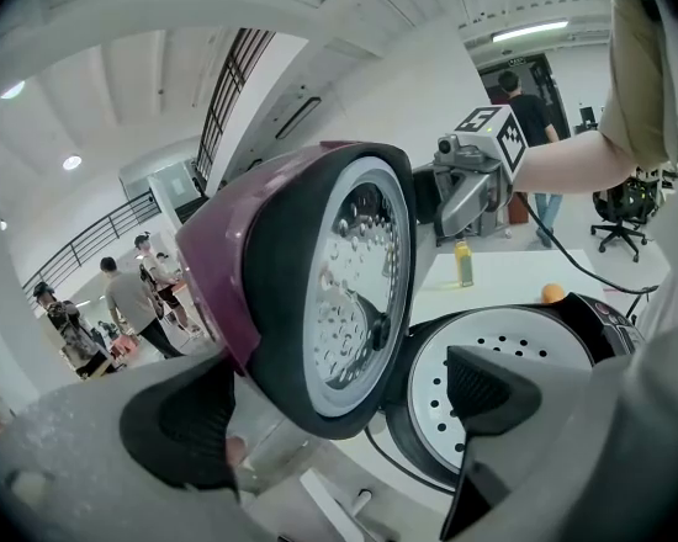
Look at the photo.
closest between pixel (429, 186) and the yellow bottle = pixel (429, 186)
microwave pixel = Not in the image
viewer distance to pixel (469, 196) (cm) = 13.0
